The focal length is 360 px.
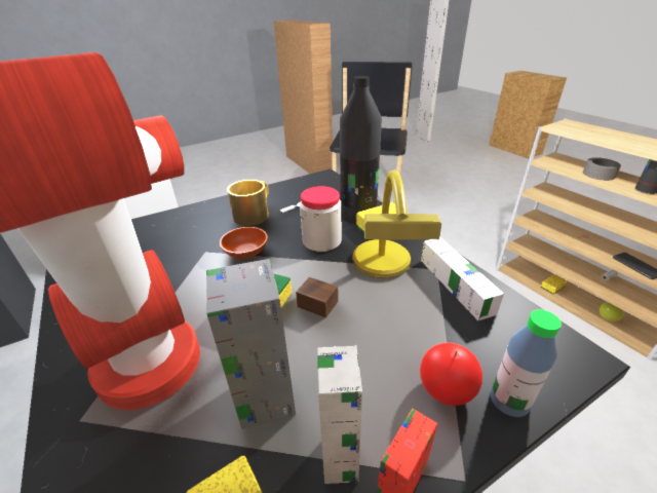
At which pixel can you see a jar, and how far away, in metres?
(320, 218), 0.717 metres

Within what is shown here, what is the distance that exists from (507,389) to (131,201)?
77.44 inches

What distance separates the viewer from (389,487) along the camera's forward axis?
1.176 ft

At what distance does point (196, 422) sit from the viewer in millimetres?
468

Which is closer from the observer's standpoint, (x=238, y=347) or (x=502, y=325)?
(x=238, y=347)

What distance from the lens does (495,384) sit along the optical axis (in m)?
0.472

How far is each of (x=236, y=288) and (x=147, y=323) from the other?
0.507ft

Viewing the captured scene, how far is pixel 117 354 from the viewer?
0.464m

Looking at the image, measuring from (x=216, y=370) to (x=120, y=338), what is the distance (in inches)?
5.87

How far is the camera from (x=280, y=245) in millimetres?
793

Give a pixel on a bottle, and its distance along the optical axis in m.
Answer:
[526, 364], 0.412 m

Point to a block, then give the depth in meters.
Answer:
(317, 297), 0.603 meters

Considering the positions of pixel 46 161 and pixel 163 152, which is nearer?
pixel 46 161

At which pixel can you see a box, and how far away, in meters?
[462,279], 0.615 meters

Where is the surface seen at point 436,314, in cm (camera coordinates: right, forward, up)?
(18.2, 61.2, -11.5)

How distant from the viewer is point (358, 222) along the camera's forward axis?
83.1cm

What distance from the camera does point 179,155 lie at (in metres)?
0.633

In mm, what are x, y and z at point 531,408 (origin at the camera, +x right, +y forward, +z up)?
(263, 472, -210)

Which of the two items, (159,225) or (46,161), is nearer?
(46,161)

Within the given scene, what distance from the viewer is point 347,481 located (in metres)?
0.403

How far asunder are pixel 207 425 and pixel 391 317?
31.6cm
